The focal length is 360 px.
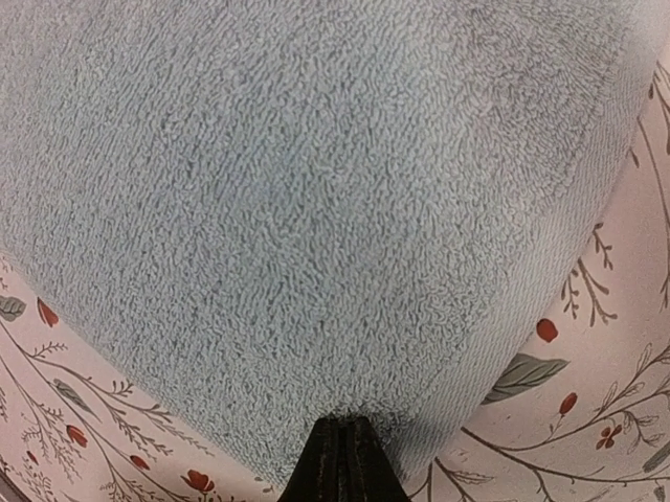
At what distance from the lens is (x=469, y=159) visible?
0.251ft

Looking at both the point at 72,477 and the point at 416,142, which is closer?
the point at 416,142

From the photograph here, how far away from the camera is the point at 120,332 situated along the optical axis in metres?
0.09

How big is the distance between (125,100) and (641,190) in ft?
0.48

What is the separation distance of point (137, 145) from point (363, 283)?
0.225 feet

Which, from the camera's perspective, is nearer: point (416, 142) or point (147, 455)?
point (416, 142)

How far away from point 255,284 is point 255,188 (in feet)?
0.08

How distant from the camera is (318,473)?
2.60 inches

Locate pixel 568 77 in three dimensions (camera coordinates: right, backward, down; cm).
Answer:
(6.0, -7.1, -4.4)

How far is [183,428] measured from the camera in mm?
98

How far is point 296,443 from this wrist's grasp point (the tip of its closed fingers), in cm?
1.5

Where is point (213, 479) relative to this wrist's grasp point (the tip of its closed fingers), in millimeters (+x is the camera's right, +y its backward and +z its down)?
(-45, -8, 28)

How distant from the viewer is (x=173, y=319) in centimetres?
8.9

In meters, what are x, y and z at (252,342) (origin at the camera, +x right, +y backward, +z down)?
(-0.022, -0.089, 0.024)

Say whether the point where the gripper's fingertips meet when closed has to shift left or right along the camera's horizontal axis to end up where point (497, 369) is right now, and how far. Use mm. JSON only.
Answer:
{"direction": "right", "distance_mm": 42}

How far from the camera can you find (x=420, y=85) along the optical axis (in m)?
0.07

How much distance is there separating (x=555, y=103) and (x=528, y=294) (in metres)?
0.05

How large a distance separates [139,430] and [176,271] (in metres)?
0.06

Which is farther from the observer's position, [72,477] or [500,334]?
[72,477]

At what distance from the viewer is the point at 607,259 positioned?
0.08 metres

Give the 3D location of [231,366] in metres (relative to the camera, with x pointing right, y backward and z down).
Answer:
(-0.028, -0.091, 0.032)

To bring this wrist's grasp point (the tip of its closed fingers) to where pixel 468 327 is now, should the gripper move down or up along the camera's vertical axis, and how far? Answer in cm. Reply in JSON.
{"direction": "up", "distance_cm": 3.3}

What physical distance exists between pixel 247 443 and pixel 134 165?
3.44 inches

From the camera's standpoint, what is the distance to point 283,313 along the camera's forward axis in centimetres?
8.6

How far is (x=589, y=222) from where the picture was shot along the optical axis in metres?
0.08
